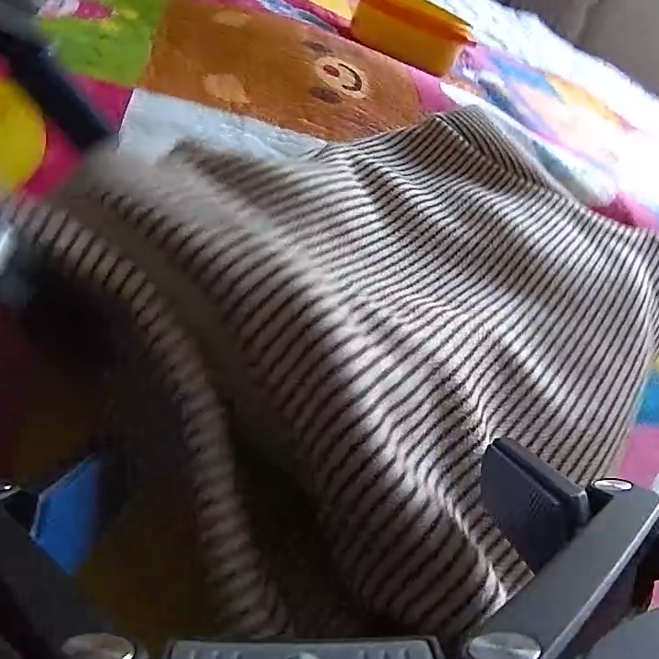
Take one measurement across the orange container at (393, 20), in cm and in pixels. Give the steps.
Real size ≈ 11.2 cm
Edge pixels: (356, 5), (461, 50)
Size in pixels = √((461 − 356)² + (50 − 5)²) = 114 px
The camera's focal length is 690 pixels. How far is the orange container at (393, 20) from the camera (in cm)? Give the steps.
Depth = focal length × real size / size in pixels = 690 × 11.2 / 114 = 67.8 cm
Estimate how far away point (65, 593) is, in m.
0.07
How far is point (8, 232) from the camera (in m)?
0.14
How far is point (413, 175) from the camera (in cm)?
30.2
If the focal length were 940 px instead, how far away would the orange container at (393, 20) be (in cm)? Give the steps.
Depth = focal length × real size / size in pixels = 940 × 11.2 / 114 = 92.4 cm
